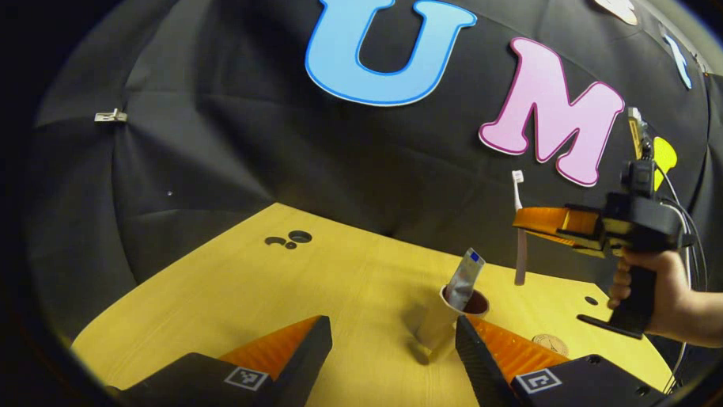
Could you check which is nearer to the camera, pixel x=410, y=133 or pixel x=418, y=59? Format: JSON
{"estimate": "pixel x=418, y=59"}
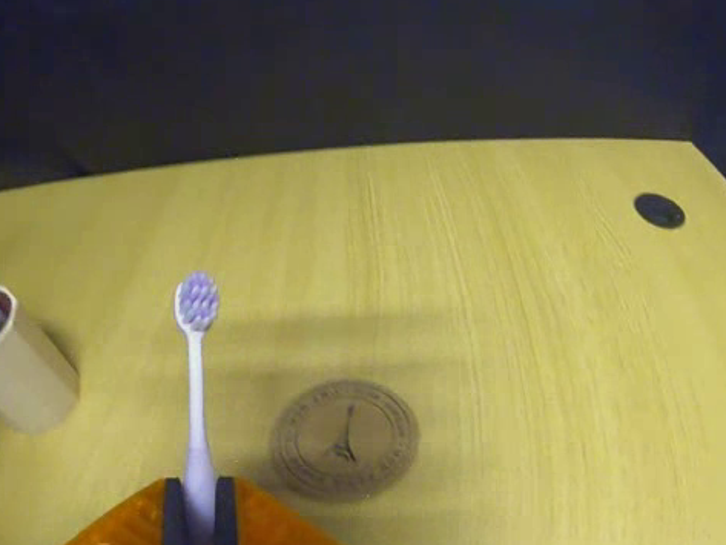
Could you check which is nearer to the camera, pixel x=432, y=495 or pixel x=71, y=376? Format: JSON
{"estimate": "pixel x=432, y=495"}
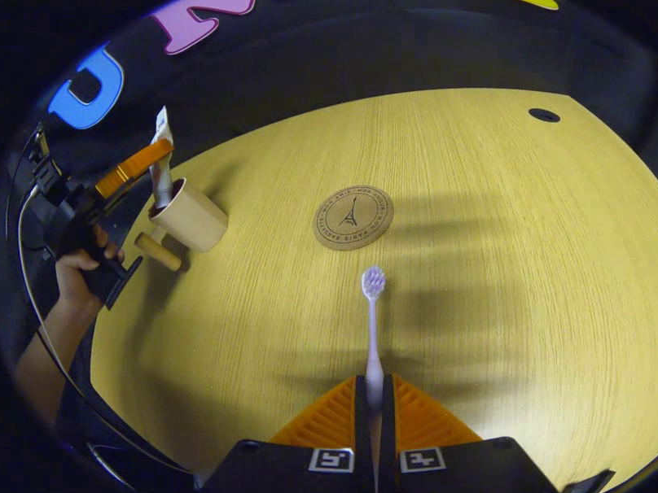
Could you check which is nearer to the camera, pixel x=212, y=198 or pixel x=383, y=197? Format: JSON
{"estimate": "pixel x=383, y=197"}
